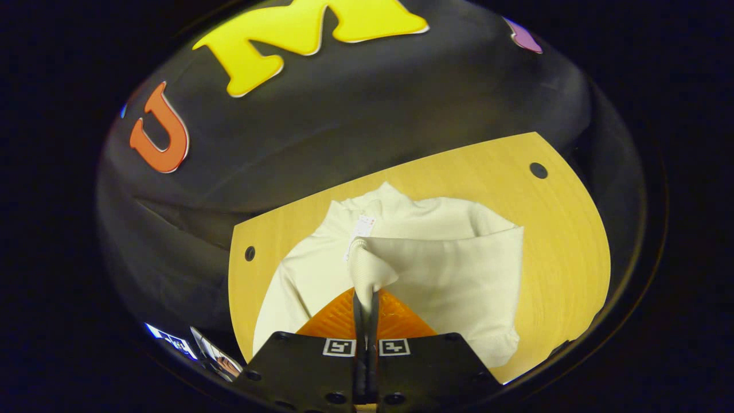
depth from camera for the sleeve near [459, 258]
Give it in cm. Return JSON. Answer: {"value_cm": 27.3}
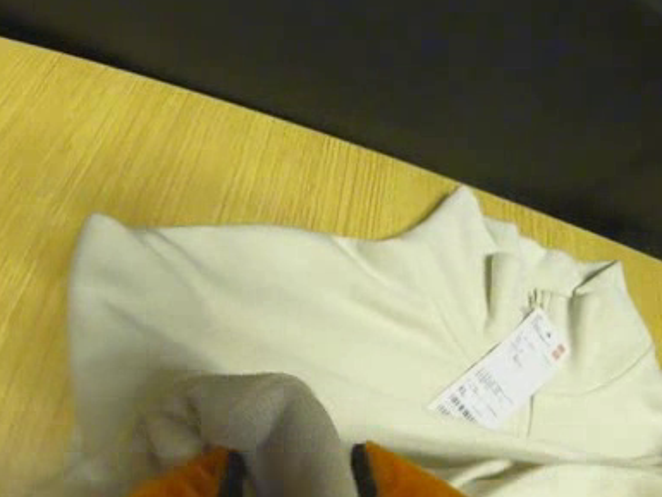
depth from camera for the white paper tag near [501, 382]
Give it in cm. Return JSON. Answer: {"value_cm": 30.4}
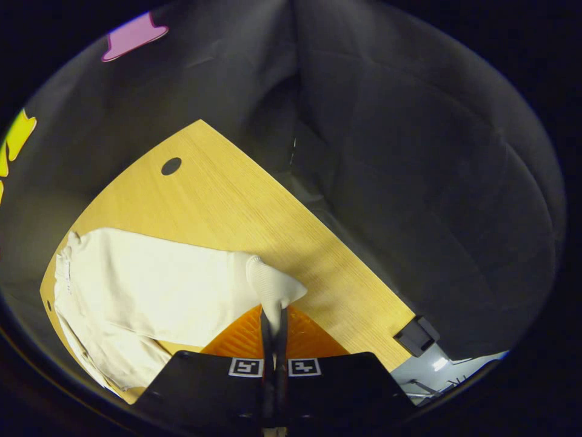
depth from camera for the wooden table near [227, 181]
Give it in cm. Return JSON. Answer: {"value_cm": 36.6}
